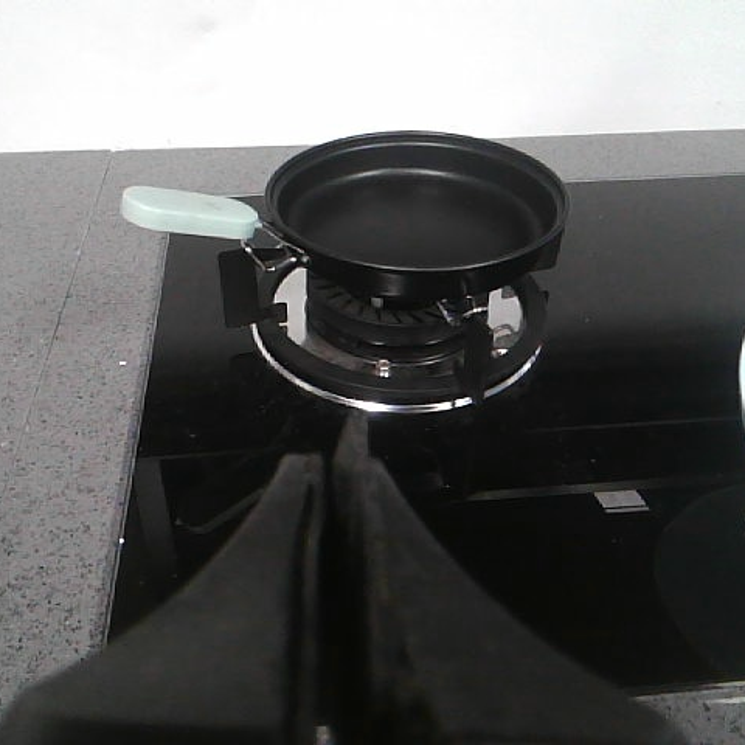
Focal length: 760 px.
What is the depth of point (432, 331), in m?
0.409
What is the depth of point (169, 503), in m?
0.357
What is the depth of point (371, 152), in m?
0.479
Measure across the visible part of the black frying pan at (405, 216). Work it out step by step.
Actual size ≈ 22.0 cm
Edges: (126, 217), (565, 217)
Size in the image = 565 - 126 = 439 px
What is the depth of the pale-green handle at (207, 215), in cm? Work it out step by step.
Actual size ≈ 6.3 cm
Edges: (121, 205), (258, 222)
Size in the image = √((258 - 121)² + (222 - 205)²) = 138 px
Depth = focal length · actual size / size in the image = 760 · 6.3 / 138 = 34.7 cm
